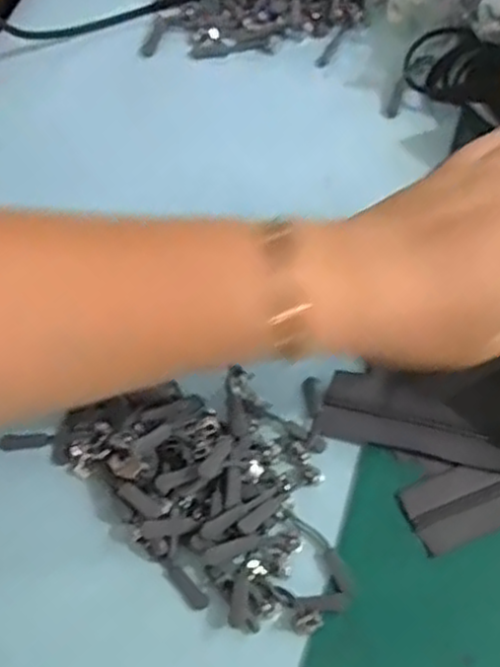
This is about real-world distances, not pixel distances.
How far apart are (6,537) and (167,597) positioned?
9.1 cm

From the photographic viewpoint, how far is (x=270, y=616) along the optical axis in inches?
13.66

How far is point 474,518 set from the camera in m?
0.363

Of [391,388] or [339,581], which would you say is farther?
[391,388]

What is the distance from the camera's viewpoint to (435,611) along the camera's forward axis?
1.113 ft

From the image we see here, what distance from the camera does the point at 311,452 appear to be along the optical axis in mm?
390

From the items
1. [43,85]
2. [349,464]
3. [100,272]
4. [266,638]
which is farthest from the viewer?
[43,85]

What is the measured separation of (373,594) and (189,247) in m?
0.190

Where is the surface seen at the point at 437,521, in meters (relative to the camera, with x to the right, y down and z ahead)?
(0.096, 0.097, 0.363)

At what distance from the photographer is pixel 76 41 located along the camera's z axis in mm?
564

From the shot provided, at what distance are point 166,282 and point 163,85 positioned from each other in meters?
0.315

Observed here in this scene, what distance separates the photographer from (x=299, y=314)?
28.4 centimetres

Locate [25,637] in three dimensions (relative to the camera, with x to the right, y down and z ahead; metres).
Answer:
(-0.109, 0.150, 0.359)

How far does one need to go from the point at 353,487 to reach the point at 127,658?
140 millimetres

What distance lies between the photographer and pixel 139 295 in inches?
10.84

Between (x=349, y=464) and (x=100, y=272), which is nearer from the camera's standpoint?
(x=100, y=272)

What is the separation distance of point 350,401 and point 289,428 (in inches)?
1.48

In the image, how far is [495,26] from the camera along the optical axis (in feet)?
1.585

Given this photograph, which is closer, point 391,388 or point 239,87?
point 391,388

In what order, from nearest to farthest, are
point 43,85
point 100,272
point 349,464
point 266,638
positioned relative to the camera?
point 100,272 < point 266,638 < point 349,464 < point 43,85

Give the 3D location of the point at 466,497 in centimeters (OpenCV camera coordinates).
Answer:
(11.3, 8.6, 36.8)

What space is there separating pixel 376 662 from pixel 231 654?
0.229 feet

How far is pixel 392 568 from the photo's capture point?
0.353 m
